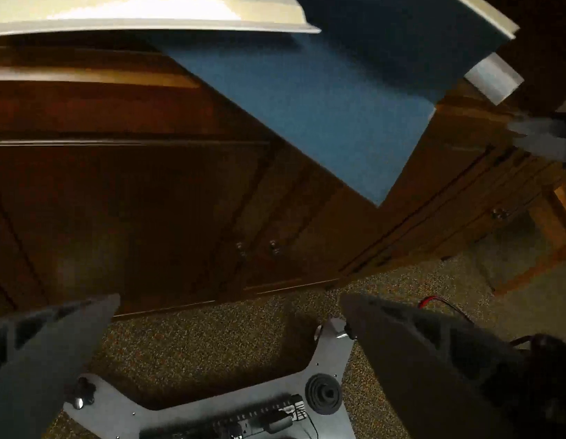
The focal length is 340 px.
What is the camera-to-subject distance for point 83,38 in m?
0.217

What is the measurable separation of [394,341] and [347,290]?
111.1 cm

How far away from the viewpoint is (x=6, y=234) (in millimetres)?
329

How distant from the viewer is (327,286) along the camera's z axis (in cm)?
110.6

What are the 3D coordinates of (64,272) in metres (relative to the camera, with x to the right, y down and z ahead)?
(-0.326, 0.084, 0.459)

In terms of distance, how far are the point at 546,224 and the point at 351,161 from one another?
4.598 ft

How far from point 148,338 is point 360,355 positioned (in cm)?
63.6

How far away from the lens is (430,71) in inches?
11.06

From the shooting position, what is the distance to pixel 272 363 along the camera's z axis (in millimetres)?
929

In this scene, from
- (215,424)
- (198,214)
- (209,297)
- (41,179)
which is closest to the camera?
(41,179)

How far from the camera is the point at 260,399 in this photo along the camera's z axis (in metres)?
0.777

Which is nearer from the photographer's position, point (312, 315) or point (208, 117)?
point (208, 117)

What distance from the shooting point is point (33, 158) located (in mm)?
258

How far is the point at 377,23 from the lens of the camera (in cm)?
26.3

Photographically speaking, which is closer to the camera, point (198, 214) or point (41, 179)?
point (41, 179)

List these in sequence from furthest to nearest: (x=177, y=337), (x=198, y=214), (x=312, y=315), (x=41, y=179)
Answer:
(x=312, y=315) → (x=177, y=337) → (x=198, y=214) → (x=41, y=179)

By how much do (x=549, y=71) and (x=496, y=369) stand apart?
680mm

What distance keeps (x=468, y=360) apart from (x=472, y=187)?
0.719 m

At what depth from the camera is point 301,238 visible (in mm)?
631

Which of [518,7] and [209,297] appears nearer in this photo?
[518,7]

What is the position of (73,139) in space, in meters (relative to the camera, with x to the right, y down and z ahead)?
(-0.177, -0.068, 0.258)

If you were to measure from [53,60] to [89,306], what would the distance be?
210mm

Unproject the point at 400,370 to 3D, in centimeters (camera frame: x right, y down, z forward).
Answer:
(2.9, 3.7, 8.3)
